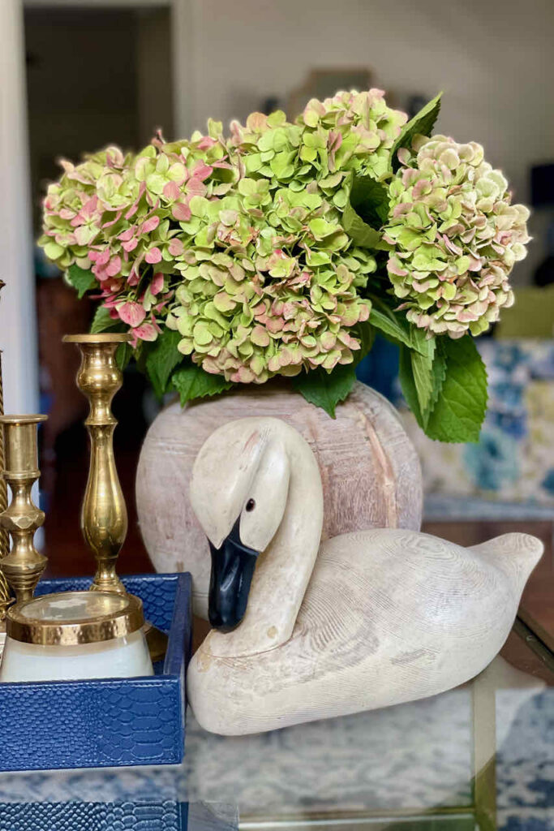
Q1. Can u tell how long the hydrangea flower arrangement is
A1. about 1.4 ft

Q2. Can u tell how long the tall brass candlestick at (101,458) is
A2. about 0.7 ft

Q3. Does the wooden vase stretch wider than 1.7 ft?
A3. no

